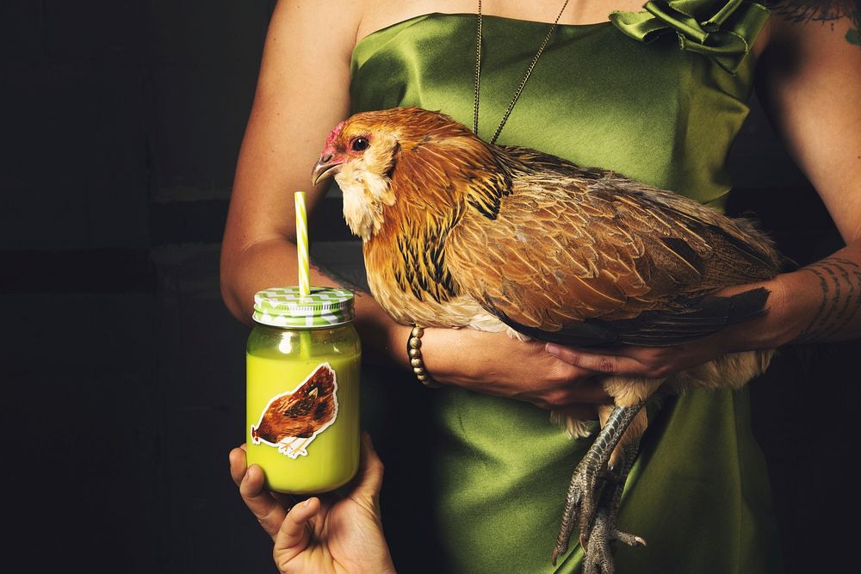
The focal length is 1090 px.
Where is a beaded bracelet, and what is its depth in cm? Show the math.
Location: (418, 358)
Edge pixels: (412, 327), (426, 385)
Apparent size = √((426 − 412)² + (385 − 327)²) = 60 px
True size ≈ 4.5 cm
Depth = focal length × true size / apparent size = 1090 × 4.5 / 60 = 81.8 cm
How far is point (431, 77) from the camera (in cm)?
88.7
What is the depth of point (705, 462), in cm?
95.0
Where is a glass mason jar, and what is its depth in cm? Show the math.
Location: (304, 390)
Edge pixels: (297, 288), (304, 493)
Apparent size = √((304 − 297)² + (493 − 288)²) = 205 px
True size ≈ 14.1 cm
Depth = focal length × true size / apparent size = 1090 × 14.1 / 205 = 75.0 cm
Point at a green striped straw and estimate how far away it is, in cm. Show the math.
Location: (302, 244)
Edge pixels: (300, 191), (305, 296)
Apparent size = √((305 − 300)² + (296 − 191)²) = 105 px
True size ≈ 7.2 cm
Depth = focal length × true size / apparent size = 1090 × 7.2 / 105 = 74.7 cm
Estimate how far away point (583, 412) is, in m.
0.858
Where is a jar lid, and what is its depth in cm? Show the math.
Location: (303, 307)
Edge pixels: (254, 307), (352, 307)
Apparent size = 352 − 254 = 98 px
True size ≈ 6.6 cm
Depth = focal length × true size / apparent size = 1090 × 6.6 / 98 = 73.4 cm
